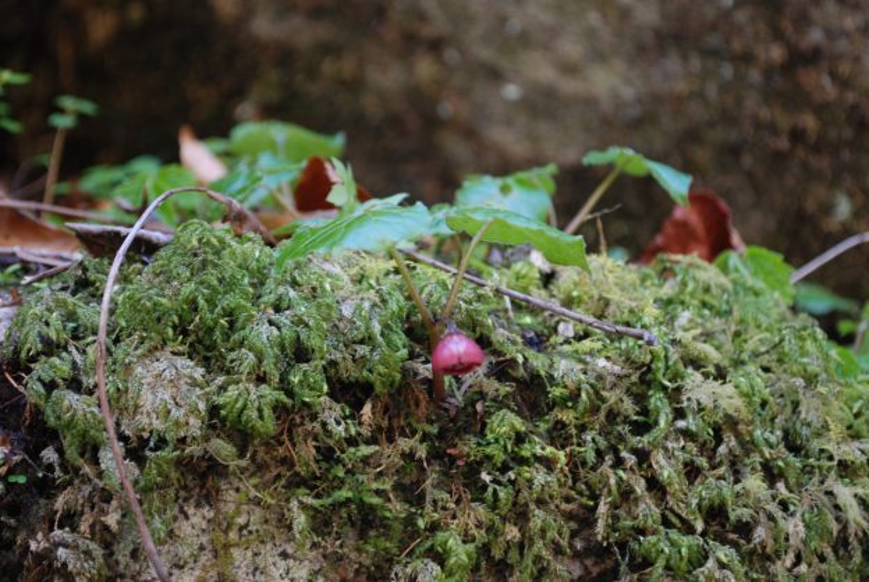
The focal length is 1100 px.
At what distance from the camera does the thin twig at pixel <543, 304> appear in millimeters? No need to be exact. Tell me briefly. Maybe 267 mm.
